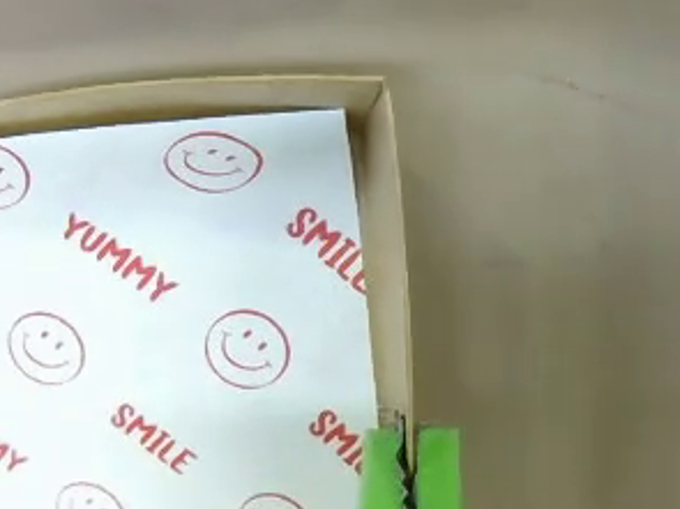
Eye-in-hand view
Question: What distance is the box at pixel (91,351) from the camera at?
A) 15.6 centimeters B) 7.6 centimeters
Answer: A)

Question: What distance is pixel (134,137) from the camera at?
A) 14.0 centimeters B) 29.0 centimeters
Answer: A)

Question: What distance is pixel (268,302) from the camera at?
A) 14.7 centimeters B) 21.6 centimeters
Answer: A)

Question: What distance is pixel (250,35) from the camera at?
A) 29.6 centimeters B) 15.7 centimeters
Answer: B)

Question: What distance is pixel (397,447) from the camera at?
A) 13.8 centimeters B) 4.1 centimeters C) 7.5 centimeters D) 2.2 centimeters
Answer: A)

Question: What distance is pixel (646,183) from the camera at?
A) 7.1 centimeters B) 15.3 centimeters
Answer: B)

